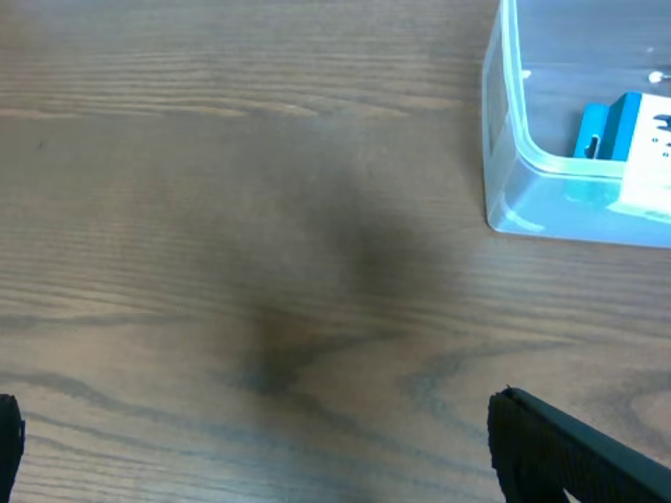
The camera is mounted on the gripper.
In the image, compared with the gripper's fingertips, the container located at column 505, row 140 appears higher.
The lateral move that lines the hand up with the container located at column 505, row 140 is 13.9 centimetres right.
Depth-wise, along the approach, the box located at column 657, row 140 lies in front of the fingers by 23.7 centimetres.
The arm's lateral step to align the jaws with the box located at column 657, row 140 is 26.4 centimetres right.
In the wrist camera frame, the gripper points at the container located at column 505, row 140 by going up.
